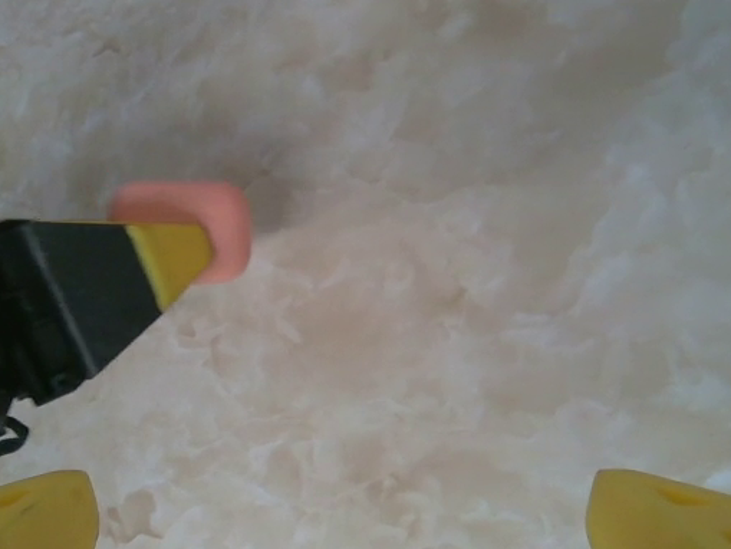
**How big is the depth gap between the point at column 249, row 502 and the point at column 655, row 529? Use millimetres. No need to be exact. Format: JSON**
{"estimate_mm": 201}

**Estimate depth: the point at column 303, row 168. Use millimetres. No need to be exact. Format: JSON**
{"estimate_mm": 297}

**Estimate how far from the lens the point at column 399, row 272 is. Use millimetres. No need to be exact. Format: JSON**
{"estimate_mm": 263}

